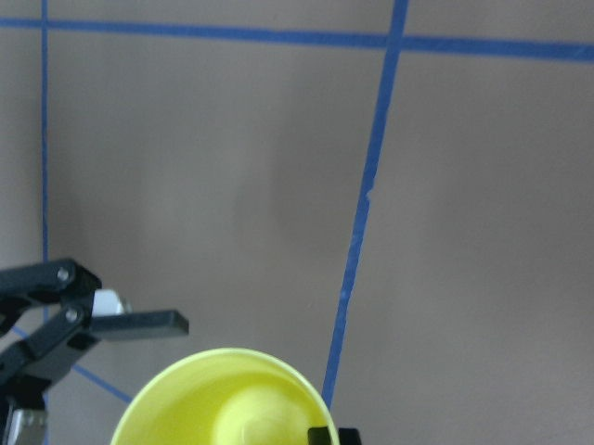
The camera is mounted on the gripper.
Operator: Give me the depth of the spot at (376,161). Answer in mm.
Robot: approx. 313 mm
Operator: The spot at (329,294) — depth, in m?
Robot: approx. 0.348 m
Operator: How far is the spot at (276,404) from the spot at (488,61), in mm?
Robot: approx. 238 mm
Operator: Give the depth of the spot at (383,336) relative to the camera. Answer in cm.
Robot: approx. 33.1 cm
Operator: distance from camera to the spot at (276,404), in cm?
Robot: approx. 21.7 cm
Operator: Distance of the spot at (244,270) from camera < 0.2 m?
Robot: no
